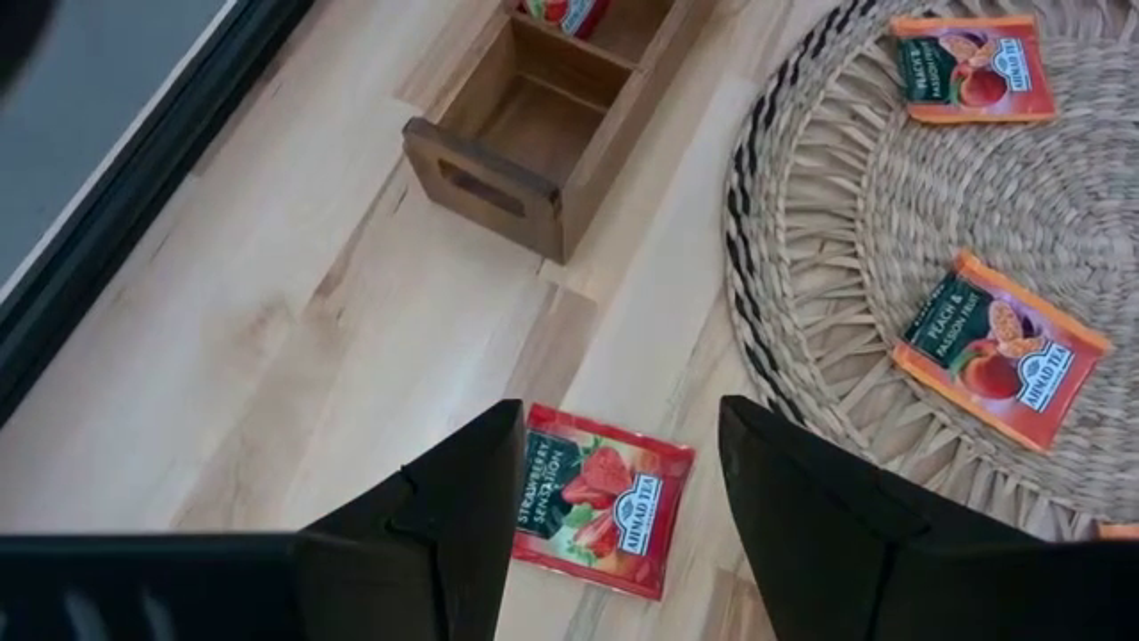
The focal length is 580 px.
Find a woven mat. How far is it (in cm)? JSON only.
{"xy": [855, 234], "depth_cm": 28.0}
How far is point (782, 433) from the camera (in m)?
0.088
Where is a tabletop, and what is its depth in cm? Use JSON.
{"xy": [287, 339], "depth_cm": 26.8}
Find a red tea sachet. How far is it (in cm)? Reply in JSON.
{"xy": [604, 522], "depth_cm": 24.4}
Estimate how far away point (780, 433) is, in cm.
8.8
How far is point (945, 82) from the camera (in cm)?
29.4
